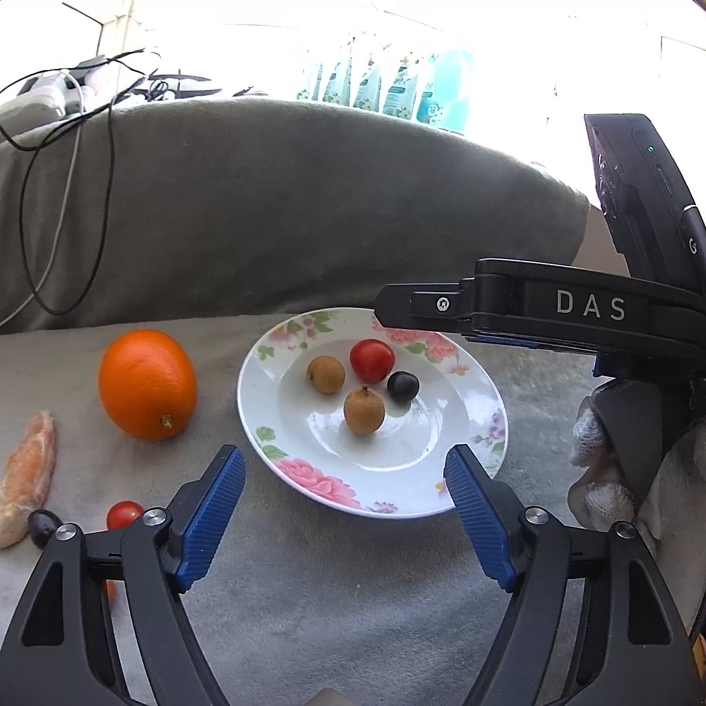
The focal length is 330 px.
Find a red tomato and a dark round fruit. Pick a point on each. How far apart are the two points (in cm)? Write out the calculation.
Red tomato: pixel (372, 359), depth: about 23.9 cm
Dark round fruit: pixel (403, 385), depth: about 23.3 cm
Offset in the image plane: about 2.8 cm
Depth offset = 23.9 - 23.3 = 0.6 cm
Distance = sqrt(offset in the image plane^2 + depth offset^2) = sqrt(2.8^2 + 0.6^2) = 2.9 cm
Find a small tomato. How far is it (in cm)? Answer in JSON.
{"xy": [125, 514], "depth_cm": 12.7}
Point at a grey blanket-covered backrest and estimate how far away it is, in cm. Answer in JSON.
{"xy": [254, 216], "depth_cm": 25.8}
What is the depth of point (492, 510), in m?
0.075
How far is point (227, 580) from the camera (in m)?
0.131
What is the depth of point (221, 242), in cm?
26.3
